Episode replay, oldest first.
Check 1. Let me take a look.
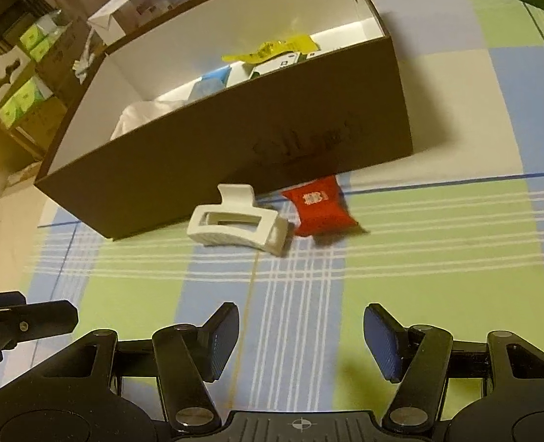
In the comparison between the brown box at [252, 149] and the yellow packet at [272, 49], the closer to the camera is the brown box.
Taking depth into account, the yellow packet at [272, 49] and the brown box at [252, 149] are 19.7 centimetres apart.
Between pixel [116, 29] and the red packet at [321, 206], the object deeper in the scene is pixel [116, 29].
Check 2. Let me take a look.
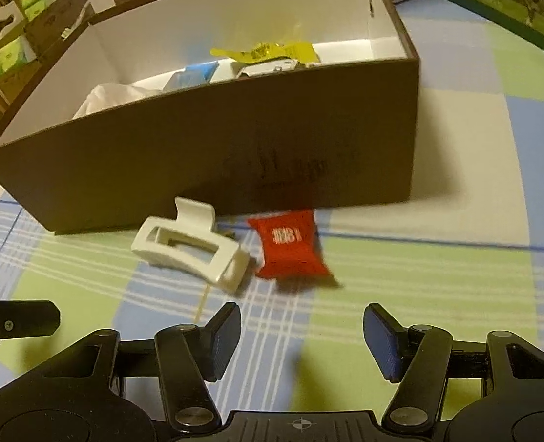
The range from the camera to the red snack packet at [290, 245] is 23.5 centimetres.
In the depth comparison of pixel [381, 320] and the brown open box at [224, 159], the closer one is pixel [381, 320].
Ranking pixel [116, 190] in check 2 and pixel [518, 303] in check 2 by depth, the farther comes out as pixel [116, 190] in check 2.
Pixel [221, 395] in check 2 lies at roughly 20.9 centimetres from the camera.
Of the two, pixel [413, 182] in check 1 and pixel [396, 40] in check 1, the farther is pixel [396, 40] in check 1.
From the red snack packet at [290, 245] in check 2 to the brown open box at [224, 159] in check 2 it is 6.9 centimetres.
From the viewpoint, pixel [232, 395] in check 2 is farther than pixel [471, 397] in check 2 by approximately 5.3 centimetres.
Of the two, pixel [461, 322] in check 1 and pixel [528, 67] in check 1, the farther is pixel [528, 67] in check 1.
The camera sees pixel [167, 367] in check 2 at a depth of 7.6 centimetres.
